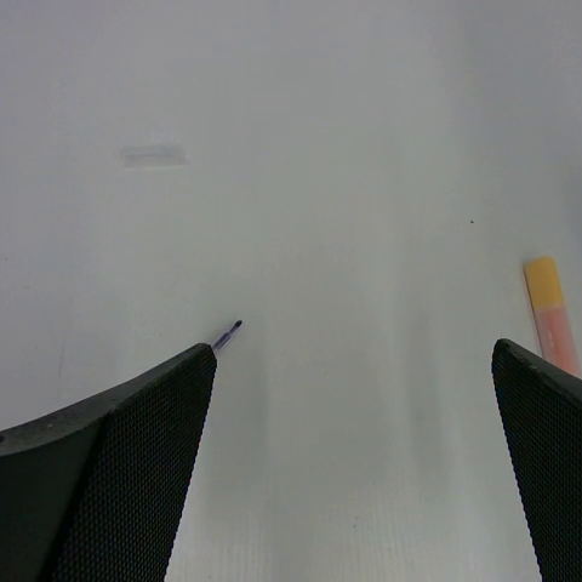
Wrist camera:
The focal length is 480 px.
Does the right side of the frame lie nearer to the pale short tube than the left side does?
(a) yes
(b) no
b
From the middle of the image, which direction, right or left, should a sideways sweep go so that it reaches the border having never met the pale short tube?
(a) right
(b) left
a
